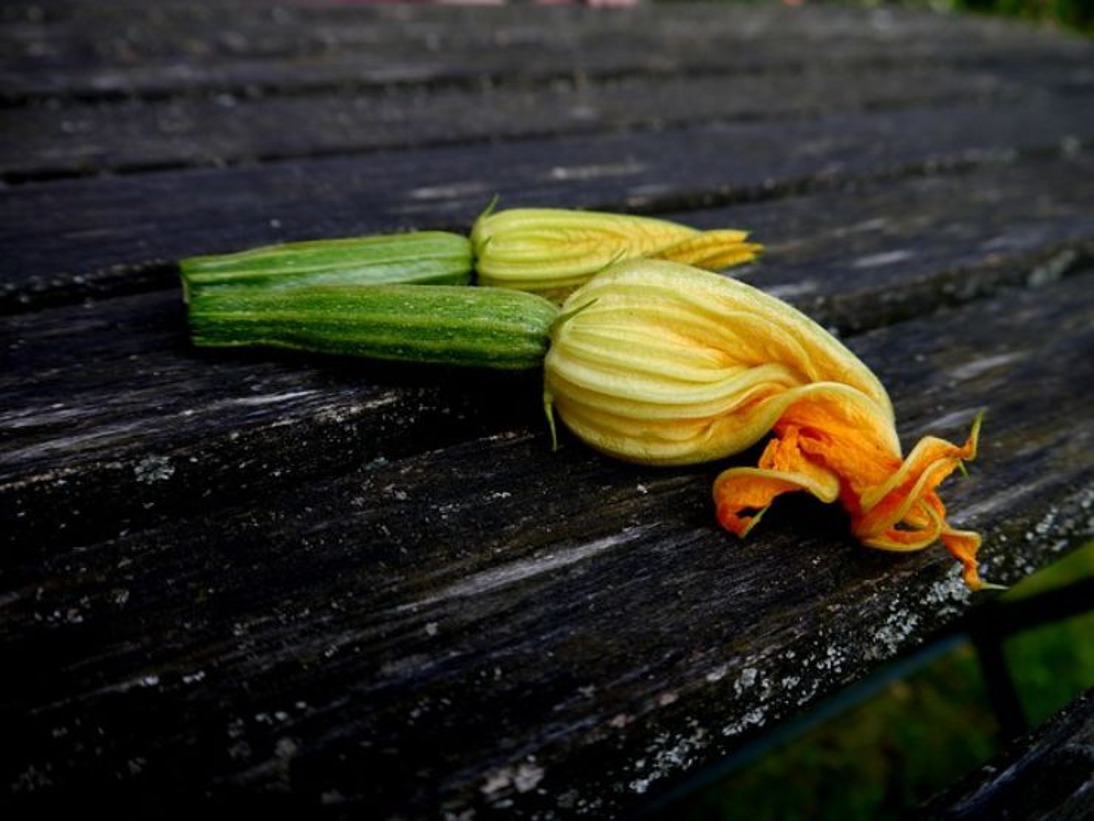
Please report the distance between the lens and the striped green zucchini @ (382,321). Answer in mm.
431 mm
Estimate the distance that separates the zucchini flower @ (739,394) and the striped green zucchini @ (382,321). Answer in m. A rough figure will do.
0.10 m
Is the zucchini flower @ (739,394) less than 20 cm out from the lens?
no
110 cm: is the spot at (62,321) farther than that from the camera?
no
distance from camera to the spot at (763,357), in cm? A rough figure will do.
41 cm
